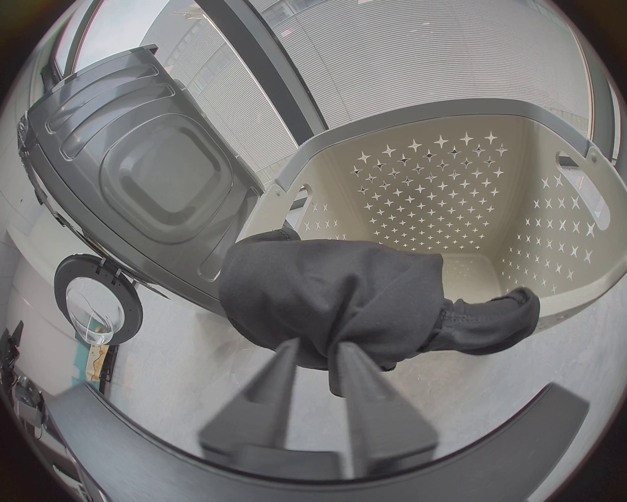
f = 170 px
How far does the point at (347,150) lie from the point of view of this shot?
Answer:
241 millimeters.
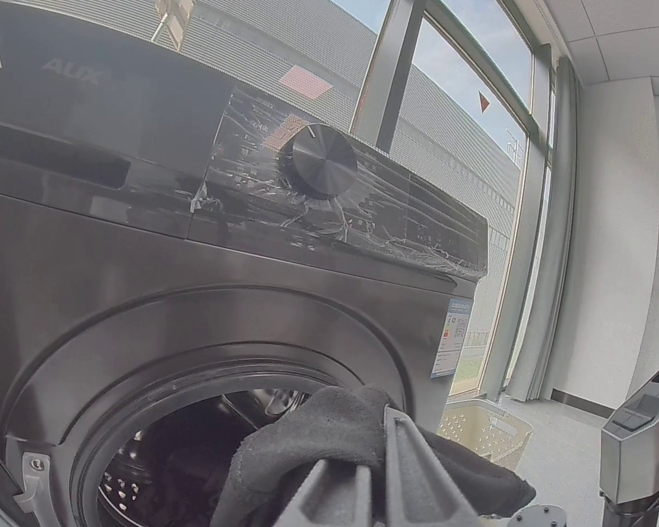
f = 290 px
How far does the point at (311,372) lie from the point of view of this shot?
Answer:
261 millimeters.
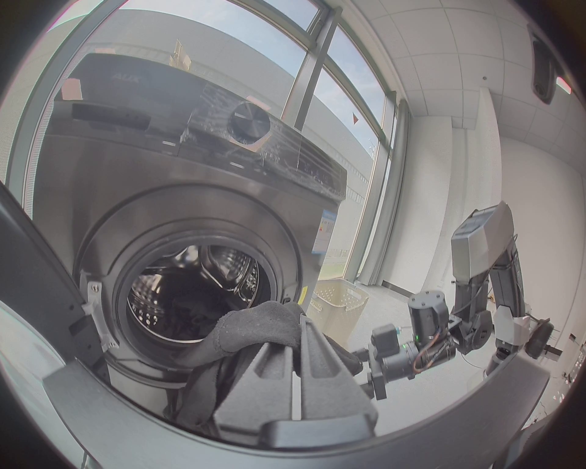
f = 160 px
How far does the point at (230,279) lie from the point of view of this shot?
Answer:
584 millimeters.
